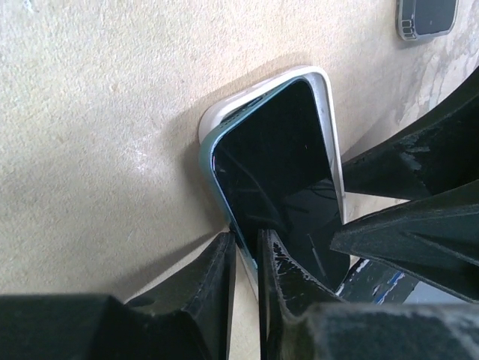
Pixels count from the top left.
| the case near column 325, row 98 along-axis distance ahead of gripper (cm) | 6 |
| the case near column 325, row 98 left/right of gripper | right |
